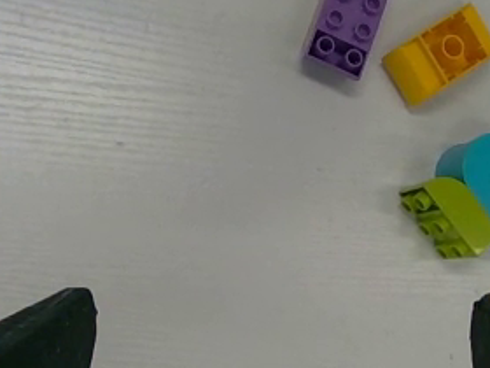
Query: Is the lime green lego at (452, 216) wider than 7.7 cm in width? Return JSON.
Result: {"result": false}
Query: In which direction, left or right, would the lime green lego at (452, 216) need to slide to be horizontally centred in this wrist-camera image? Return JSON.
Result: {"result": "left"}
